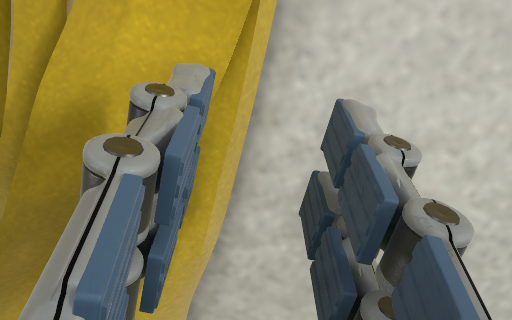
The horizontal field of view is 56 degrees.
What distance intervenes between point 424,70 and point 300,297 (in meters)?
0.15

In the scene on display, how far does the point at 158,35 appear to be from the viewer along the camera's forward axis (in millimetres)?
195

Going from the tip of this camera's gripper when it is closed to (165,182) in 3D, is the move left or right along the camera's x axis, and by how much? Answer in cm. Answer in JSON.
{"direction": "left", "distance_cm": 2.1}

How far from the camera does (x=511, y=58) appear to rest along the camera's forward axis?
22.7cm

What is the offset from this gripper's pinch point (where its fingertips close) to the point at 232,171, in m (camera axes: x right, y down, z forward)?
(-0.013, 0.001, 0.083)

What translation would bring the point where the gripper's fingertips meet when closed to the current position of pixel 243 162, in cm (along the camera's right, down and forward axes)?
(-0.8, -0.3, 10.1)

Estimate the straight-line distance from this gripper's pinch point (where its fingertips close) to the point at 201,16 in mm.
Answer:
80

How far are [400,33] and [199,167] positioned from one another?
113mm

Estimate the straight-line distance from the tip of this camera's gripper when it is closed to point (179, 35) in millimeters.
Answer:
79

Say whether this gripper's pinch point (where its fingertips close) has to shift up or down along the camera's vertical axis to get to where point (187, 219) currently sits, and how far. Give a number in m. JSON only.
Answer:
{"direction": "down", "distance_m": 0.025}

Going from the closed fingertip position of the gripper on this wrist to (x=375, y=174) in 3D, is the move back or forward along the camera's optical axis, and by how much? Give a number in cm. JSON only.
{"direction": "back", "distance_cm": 3.6}

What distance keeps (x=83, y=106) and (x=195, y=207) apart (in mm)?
71

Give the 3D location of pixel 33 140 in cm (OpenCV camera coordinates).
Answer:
(-9.1, -0.8, 19.5)

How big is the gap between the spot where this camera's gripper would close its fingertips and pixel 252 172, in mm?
104

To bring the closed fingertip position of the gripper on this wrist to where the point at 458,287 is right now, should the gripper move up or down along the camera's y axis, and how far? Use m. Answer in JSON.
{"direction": "down", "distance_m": 0.017}

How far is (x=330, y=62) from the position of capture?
0.23 meters

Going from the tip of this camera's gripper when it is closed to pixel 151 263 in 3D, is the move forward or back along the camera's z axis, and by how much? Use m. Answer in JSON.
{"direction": "back", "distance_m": 0.036}

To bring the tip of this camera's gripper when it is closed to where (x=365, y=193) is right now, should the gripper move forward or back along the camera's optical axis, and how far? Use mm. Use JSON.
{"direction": "back", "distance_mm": 35}

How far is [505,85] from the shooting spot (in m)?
0.23

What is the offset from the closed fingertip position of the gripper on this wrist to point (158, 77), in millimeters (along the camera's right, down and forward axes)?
(-42, -39, 50)
